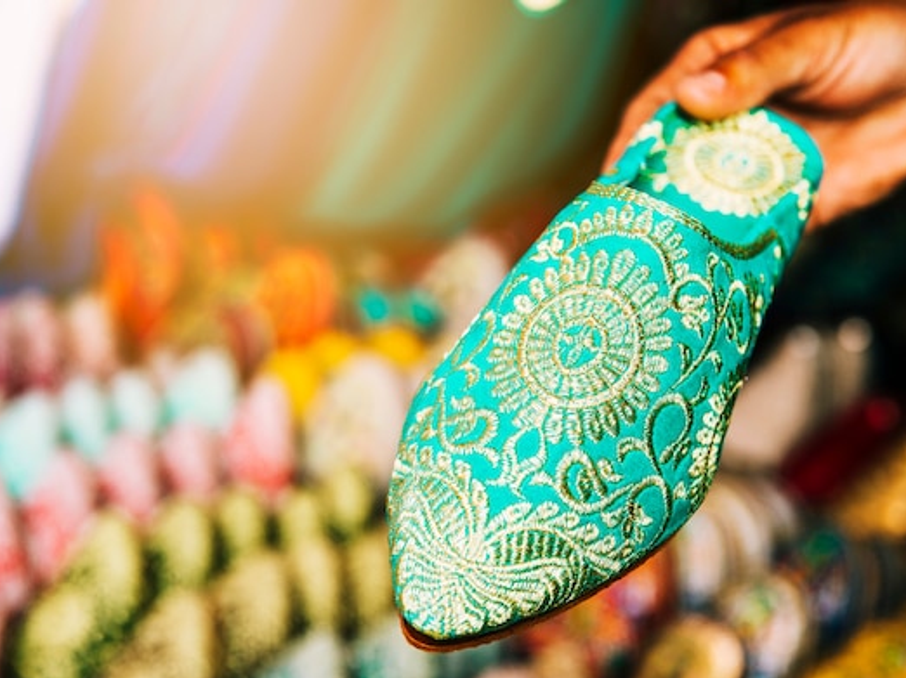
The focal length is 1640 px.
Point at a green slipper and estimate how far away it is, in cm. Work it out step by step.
Location: (597, 382)
Edges: (420, 642), (774, 117)
Size in pixels = sqrt((774 - 420)^2 + (642 - 117)^2) = 633 px
Physical size ≈ 23.0 cm
Depth = focal length * physical size / size in pixels = 1640 * 23.0 / 633 = 59.6 cm
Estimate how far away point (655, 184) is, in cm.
62.4
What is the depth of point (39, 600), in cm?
83.2
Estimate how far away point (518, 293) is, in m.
0.61
